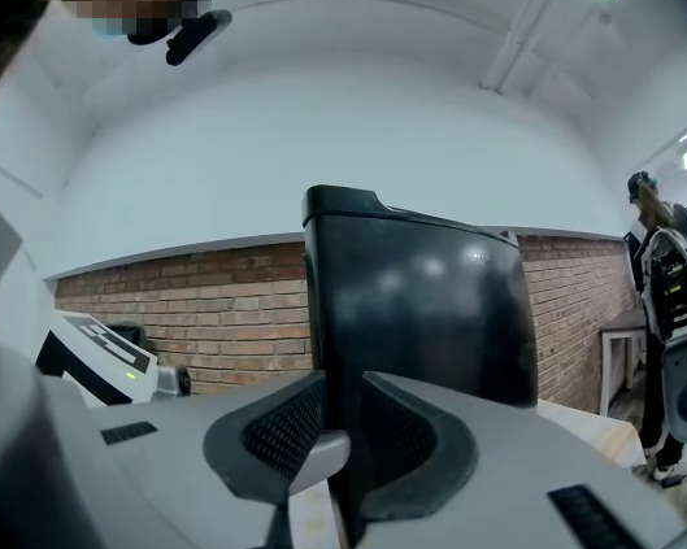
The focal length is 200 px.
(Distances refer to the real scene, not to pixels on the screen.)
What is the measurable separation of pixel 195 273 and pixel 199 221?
0.809ft

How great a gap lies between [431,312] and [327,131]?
97.2 cm

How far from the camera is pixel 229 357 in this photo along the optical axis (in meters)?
0.697

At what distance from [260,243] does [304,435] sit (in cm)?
75.3

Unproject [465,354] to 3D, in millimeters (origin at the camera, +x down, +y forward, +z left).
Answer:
(73, 155, -111)

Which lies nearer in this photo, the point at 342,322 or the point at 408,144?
the point at 342,322

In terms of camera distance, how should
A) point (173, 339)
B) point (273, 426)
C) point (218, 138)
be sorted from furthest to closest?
point (218, 138), point (173, 339), point (273, 426)

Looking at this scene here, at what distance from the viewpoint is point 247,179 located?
2.411 ft

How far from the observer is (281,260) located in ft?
2.634

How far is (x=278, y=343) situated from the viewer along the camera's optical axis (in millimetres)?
722

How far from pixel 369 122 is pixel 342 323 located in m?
1.063

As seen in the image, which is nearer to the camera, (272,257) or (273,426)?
(273,426)

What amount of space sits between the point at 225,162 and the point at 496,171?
1.349m

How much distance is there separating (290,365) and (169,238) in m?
0.736

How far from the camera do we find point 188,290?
758 mm

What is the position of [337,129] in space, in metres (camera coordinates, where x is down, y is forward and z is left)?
(-0.694, 0.814, 0.031)

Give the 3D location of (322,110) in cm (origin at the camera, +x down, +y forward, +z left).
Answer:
(-84.9, 84.5, 10.7)

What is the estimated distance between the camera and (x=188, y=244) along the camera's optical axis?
2.193ft

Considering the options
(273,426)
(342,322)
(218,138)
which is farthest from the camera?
(218,138)

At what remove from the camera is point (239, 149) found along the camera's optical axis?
773mm

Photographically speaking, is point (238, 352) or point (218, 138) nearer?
point (238, 352)

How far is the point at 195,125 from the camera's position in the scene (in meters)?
0.818

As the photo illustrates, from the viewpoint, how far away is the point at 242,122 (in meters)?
0.817
